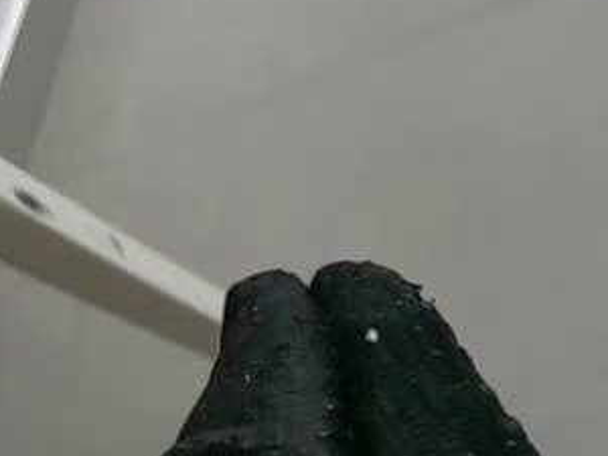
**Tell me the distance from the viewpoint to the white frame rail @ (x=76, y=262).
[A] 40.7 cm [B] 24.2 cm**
[A] 40.7 cm

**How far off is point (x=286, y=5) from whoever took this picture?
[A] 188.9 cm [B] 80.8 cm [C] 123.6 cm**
[B] 80.8 cm

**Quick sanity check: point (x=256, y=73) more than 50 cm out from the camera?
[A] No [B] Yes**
[B] Yes

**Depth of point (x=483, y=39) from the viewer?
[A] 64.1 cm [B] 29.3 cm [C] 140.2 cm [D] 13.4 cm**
[A] 64.1 cm

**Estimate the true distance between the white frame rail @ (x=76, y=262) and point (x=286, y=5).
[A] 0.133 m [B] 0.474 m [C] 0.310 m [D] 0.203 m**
[B] 0.474 m

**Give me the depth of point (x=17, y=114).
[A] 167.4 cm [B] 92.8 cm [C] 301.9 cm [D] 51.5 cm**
[B] 92.8 cm

